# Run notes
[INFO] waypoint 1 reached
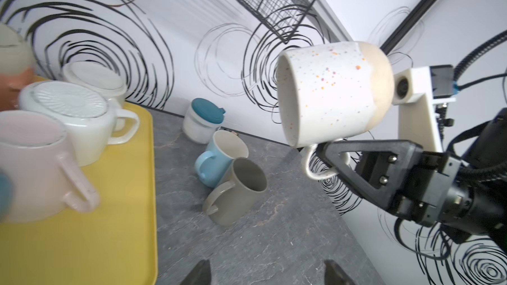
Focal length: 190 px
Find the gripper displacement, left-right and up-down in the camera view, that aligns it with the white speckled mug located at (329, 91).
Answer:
5.3 cm to the right and 6.6 cm up
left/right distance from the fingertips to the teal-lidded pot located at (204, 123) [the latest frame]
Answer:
14.8 cm to the left
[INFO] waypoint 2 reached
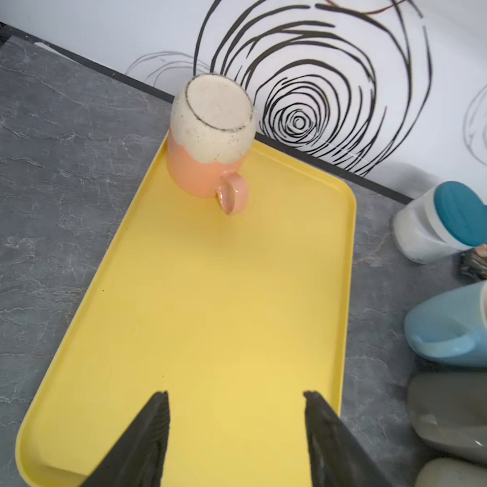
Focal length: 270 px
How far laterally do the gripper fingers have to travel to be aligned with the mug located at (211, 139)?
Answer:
2.1 cm to the left
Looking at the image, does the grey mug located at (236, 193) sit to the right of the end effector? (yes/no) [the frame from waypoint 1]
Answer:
no
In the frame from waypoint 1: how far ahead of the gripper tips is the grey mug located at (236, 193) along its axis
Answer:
about 20.7 cm
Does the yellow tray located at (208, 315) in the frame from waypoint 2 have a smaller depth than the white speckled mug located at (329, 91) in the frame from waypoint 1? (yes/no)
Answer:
no
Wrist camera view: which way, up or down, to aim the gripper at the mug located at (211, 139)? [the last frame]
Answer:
up
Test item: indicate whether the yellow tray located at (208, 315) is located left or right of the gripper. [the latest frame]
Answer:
left
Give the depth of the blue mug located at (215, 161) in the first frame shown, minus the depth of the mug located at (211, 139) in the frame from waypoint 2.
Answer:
11.6 cm
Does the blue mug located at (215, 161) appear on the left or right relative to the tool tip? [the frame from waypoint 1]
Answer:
left
